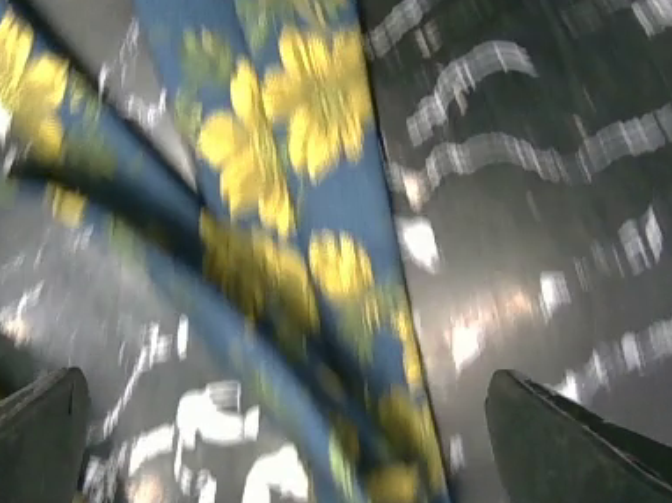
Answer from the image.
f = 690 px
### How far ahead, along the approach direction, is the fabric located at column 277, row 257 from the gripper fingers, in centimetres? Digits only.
8.1

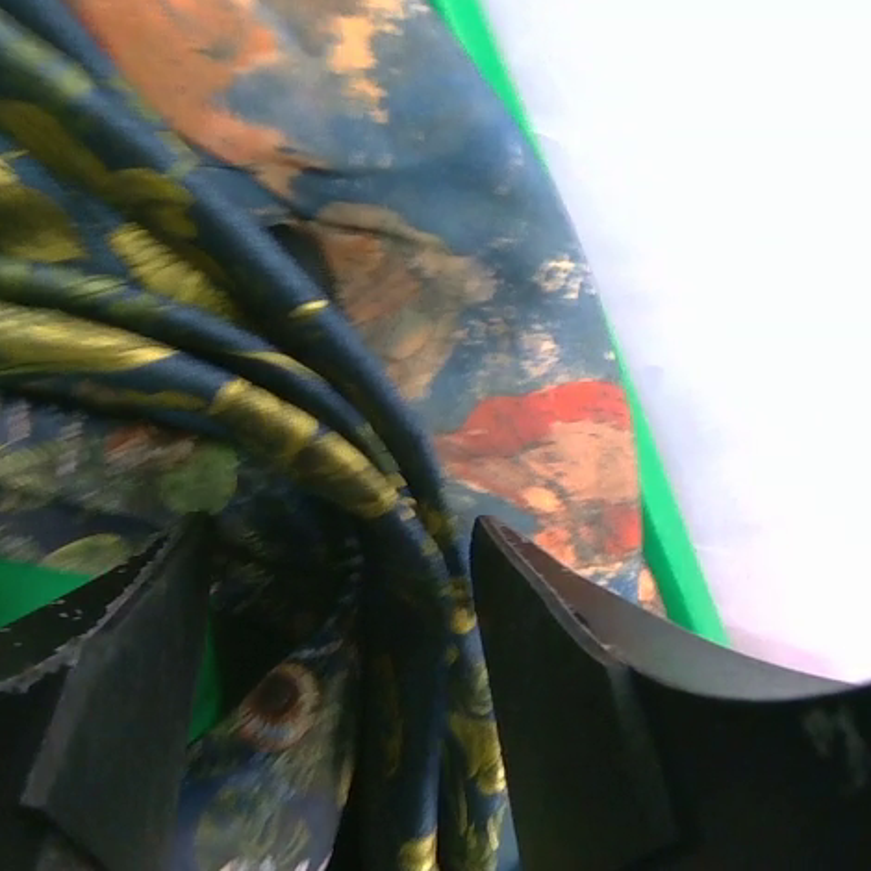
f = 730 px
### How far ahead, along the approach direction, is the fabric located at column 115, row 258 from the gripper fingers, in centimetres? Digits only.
2.4

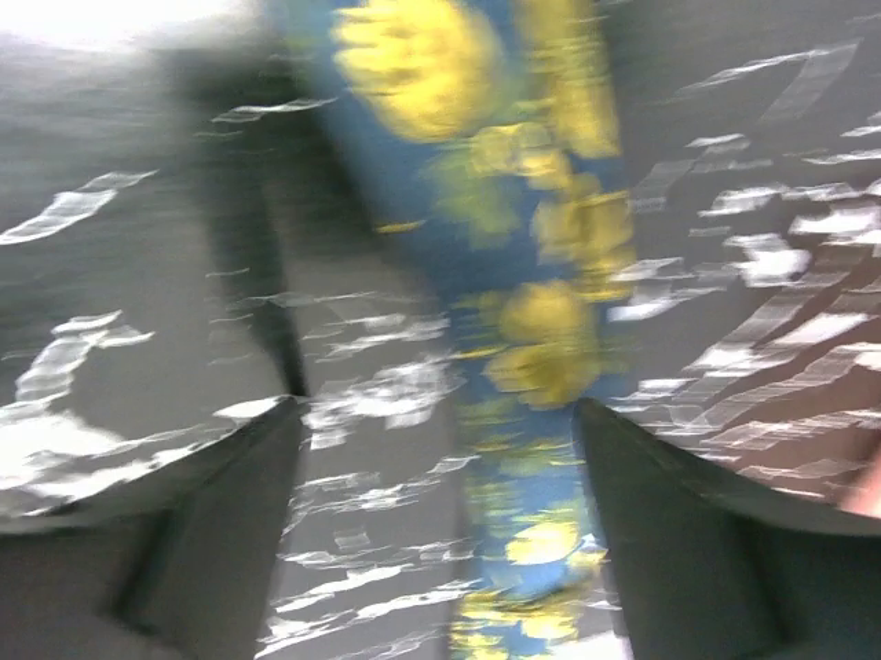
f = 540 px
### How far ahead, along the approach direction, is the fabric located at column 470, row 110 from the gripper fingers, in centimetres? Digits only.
1.8

